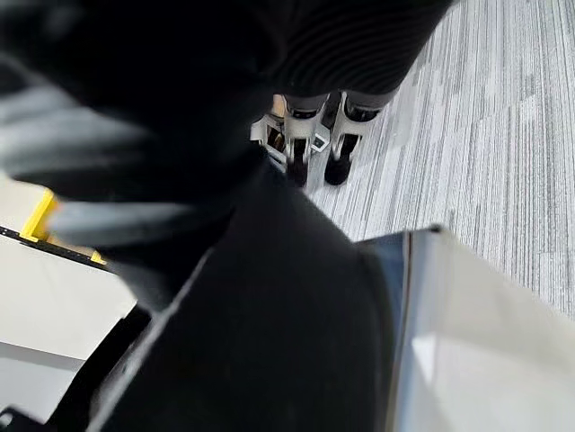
| the surface at column 545, row 384 depth | 10.0 cm |
| the surface at column 287, row 114 distance from lens | 12.8 cm |
| far object the surface at column 527, row 13 vs the surface at column 312, row 413 | The surface at column 527, row 13 |
| straight-line distance the surface at column 488, row 62 to the surface at column 287, row 114 | 109.7 cm |
| the surface at column 556, row 157 distance to camera | 61.3 cm |
| distance the surface at column 545, row 384 to the surface at column 527, row 13 | 118.5 cm |
| distance between the surface at column 382, row 328 and the surface at column 312, row 413 | 3.2 cm |
